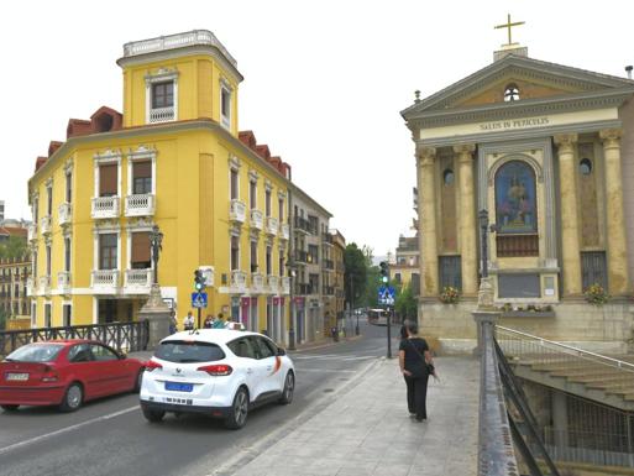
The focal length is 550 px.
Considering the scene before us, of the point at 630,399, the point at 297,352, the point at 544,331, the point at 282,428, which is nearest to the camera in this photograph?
the point at 282,428

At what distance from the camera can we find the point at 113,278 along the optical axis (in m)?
29.5

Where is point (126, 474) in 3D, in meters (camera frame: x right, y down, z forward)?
(-2.39, 2.97, 6.96)

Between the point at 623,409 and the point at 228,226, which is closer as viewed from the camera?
the point at 623,409

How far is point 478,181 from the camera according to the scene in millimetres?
22201

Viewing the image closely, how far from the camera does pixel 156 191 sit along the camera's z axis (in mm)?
29888

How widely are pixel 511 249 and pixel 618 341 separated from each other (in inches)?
202

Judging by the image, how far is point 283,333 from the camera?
4187 centimetres

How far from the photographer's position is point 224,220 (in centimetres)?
3100

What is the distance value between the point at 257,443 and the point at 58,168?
3098 cm

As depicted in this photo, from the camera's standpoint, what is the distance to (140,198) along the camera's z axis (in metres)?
29.4

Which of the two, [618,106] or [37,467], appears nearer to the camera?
[37,467]

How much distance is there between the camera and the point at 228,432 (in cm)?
916

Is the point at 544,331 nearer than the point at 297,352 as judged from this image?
Yes

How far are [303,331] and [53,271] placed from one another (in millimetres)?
21422

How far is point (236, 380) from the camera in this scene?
365 inches

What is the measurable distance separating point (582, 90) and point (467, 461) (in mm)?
18490

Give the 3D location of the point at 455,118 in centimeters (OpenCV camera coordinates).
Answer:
(574, -497, 2244)

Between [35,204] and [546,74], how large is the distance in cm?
3606

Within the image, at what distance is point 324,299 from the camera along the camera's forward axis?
5745cm

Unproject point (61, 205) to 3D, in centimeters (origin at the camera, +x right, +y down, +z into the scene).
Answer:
(-1476, -185, 3206)

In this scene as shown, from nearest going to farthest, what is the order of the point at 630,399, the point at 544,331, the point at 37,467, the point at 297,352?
1. the point at 37,467
2. the point at 630,399
3. the point at 544,331
4. the point at 297,352

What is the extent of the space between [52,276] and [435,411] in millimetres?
29427
